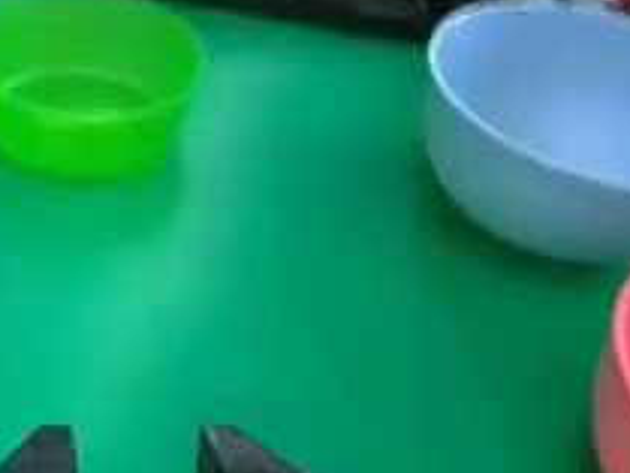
Operator: Which is further into the scene, the point at x=544, y=408 or the point at x=55, y=459?
Robot: That's the point at x=544, y=408.
Operator: Which is further into the scene, the point at x=354, y=22 or the point at x=483, y=227?
Robot: That's the point at x=354, y=22.
Operator: Which is further into the scene, the point at x=492, y=408 or the point at x=501, y=100?
Robot: That's the point at x=501, y=100.
Operator: Depth of the point at x=272, y=314 from the viewer?
Robot: About 0.422 m from the camera.
